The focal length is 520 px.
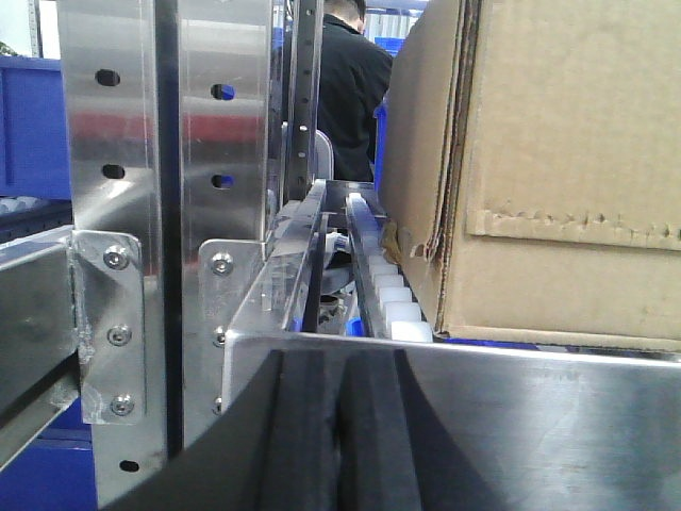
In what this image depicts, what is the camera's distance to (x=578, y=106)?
212 mm

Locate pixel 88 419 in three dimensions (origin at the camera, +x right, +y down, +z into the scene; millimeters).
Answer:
(-150, 118, 332)

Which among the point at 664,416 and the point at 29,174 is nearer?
the point at 664,416

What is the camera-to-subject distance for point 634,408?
18.8 cm

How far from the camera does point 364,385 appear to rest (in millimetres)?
89

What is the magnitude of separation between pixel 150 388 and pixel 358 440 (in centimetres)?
28.4

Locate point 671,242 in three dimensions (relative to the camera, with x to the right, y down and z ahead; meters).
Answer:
(0.147, 0.004, 0.226)

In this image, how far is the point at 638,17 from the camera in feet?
0.679

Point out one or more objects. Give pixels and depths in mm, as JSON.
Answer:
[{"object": "carton", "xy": [564, 171], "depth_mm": 219}]

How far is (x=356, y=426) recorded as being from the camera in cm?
7.9

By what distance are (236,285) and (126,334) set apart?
0.071 metres

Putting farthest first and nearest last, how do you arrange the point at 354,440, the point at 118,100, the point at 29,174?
the point at 29,174
the point at 118,100
the point at 354,440

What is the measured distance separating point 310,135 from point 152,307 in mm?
586

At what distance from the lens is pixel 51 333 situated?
0.288 metres

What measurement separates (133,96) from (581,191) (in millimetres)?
217

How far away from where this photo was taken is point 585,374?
0.617 ft

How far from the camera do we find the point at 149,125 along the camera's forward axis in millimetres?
274

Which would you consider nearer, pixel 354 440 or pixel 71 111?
pixel 354 440
